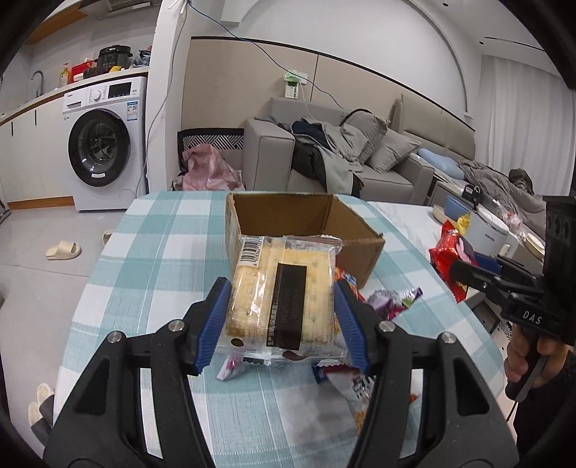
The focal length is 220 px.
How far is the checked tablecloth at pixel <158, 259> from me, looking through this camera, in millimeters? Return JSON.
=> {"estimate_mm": 358}
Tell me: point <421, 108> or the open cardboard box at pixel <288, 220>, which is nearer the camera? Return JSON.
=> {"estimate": "open cardboard box at pixel <288, 220>"}
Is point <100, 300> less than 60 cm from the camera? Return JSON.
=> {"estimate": true}
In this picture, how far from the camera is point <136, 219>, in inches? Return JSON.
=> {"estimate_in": 17.5}
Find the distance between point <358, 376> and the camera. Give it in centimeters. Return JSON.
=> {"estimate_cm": 18.4}
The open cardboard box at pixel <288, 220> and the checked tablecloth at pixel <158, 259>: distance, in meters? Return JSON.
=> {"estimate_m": 0.260}
